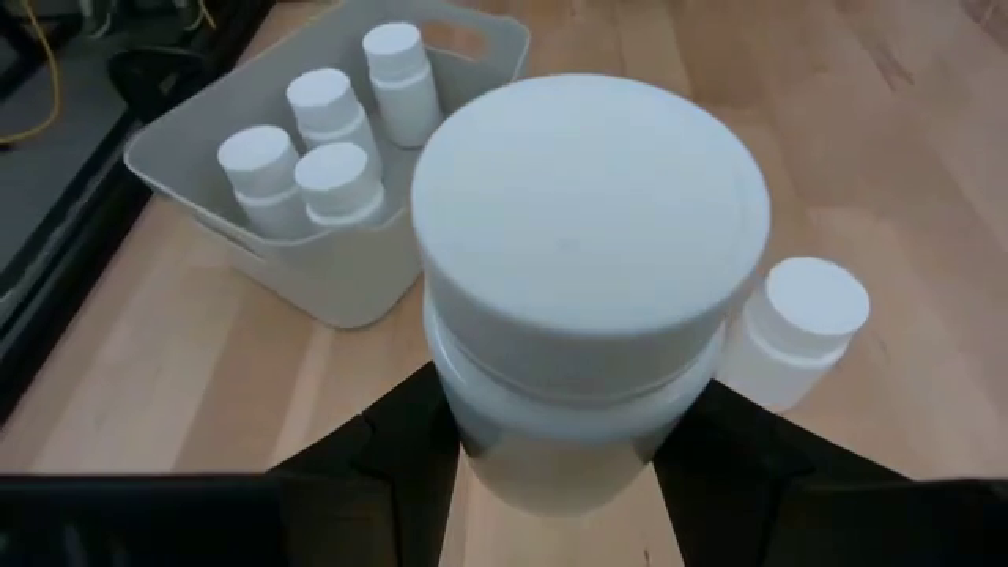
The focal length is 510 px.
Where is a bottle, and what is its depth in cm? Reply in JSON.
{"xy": [400, 73], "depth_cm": 30.9}
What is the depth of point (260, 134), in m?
0.262
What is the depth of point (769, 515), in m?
0.060
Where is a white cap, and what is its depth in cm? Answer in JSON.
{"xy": [592, 203], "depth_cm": 4.7}
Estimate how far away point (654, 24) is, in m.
0.428
